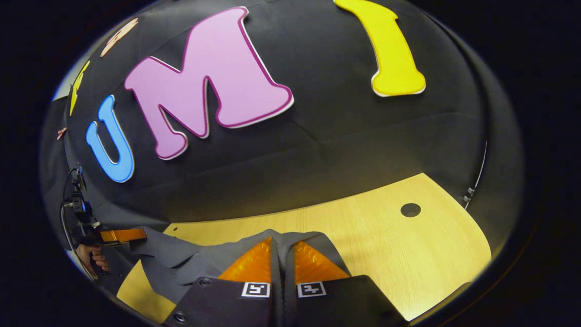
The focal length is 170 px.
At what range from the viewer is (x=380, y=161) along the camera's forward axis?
37.5 cm

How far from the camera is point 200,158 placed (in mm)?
345

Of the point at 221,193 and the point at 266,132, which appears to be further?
the point at 221,193

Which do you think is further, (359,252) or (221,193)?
(221,193)

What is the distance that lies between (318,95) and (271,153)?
0.543 feet

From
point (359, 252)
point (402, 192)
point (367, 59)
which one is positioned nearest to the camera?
point (367, 59)

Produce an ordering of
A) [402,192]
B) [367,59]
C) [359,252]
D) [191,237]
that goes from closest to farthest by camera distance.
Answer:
[367,59], [359,252], [402,192], [191,237]

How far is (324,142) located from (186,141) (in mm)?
306

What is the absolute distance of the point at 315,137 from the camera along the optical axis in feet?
1.075

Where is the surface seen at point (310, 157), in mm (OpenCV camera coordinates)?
(45, -15, 359)

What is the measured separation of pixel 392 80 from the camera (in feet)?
0.804

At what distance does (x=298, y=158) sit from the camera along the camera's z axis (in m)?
0.359

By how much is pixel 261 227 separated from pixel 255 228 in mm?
22

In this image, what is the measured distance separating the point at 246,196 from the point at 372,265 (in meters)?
0.368

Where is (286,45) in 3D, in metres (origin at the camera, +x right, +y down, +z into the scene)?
(-0.002, -0.236, 0.215)

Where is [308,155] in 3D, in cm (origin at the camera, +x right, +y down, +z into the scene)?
(3.9, -2.0, 35.4)

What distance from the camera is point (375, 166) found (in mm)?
385

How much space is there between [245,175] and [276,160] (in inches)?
3.56

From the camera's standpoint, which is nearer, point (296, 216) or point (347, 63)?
point (347, 63)

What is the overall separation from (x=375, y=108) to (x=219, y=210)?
546 millimetres

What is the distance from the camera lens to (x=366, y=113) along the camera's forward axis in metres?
0.296

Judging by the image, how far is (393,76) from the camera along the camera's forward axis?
9.45 inches

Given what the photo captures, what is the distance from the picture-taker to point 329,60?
0.233 meters
